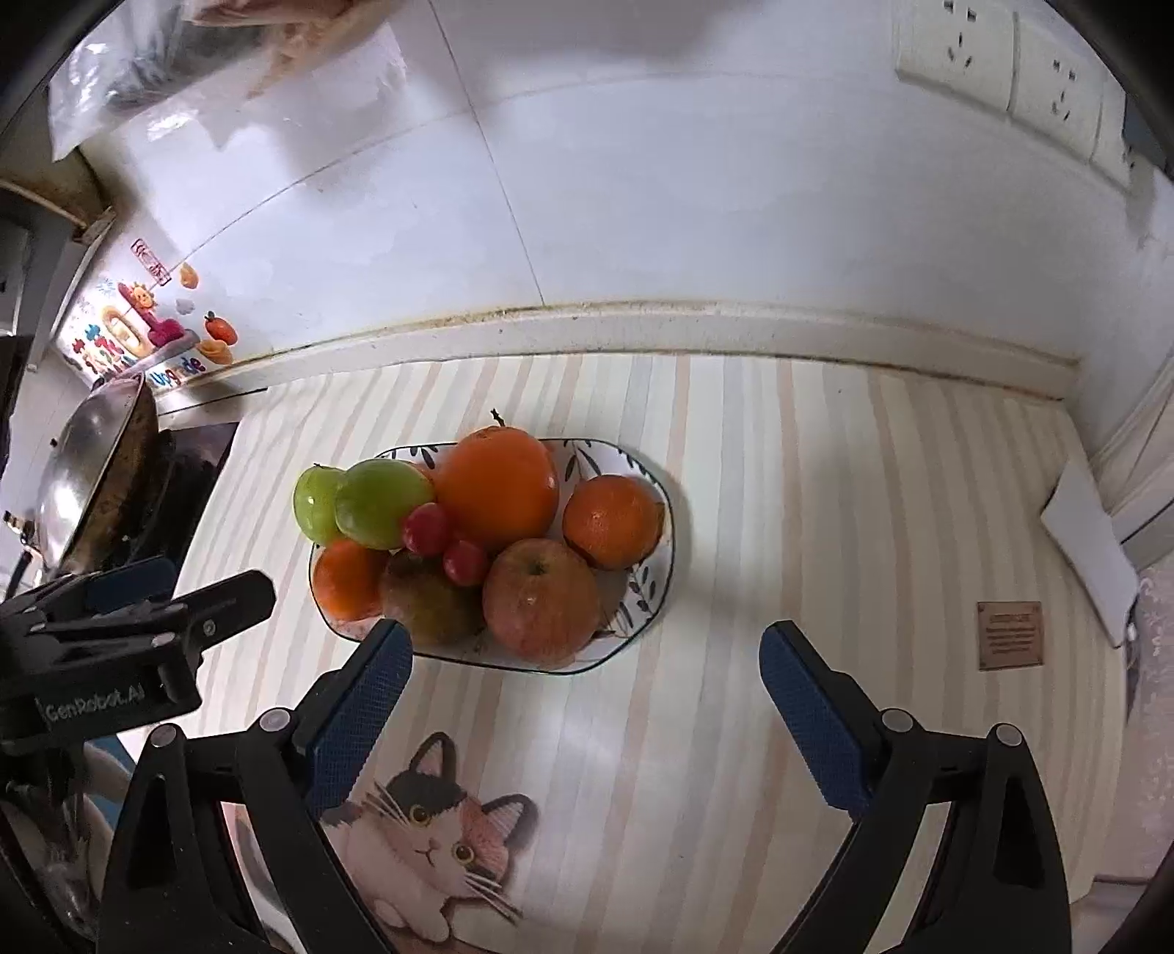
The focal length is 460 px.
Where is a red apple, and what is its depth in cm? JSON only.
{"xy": [540, 597], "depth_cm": 21.9}
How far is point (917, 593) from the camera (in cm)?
23.5
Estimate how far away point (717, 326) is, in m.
0.34
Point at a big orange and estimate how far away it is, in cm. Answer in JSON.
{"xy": [495, 485], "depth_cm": 24.7}
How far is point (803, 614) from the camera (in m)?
0.25
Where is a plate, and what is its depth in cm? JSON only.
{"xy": [637, 591], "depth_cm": 26.3}
